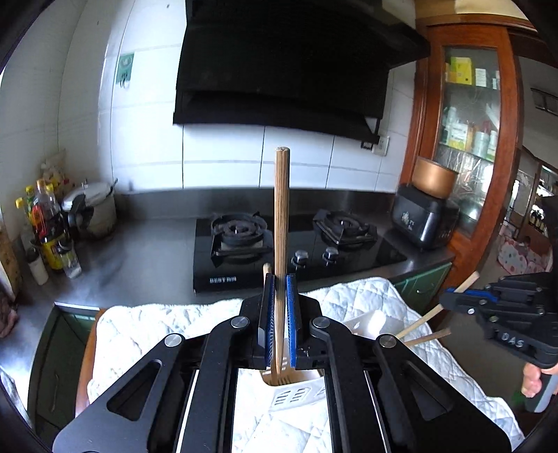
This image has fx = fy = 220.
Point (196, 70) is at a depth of 21.5 inches.
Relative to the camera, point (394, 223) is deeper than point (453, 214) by 7.4 inches.
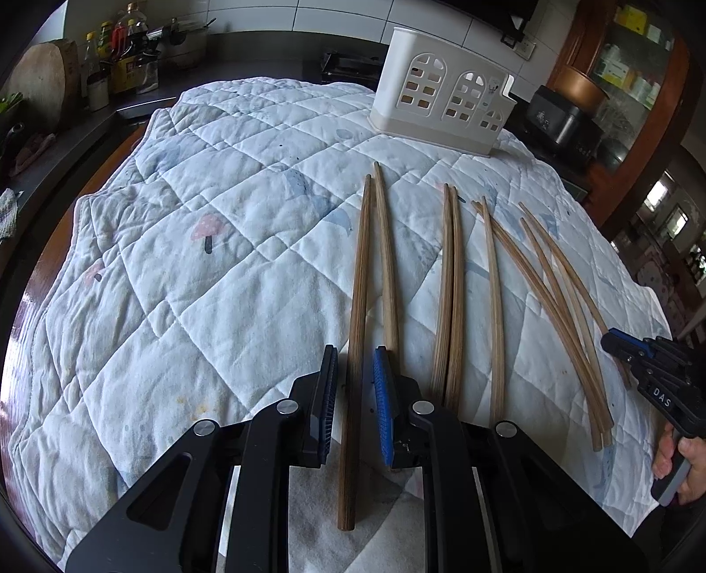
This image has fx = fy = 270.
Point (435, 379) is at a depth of 4.9 inches.
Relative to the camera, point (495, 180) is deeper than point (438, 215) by 3.4 inches.
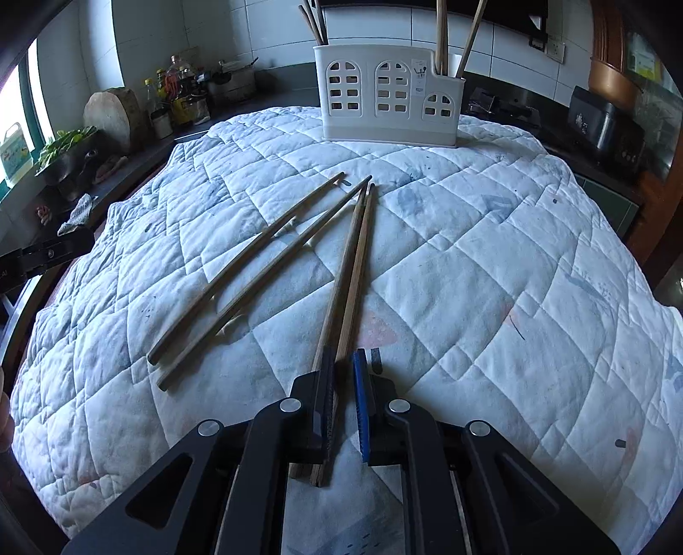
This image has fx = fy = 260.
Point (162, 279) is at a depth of 7.0 inches.
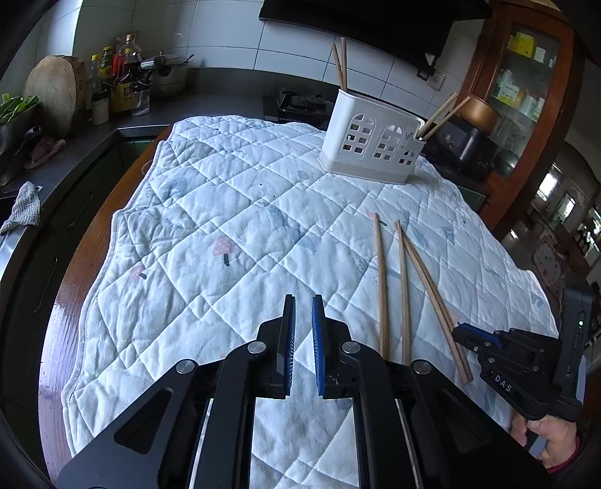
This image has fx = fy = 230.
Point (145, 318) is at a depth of 5.9 inches.
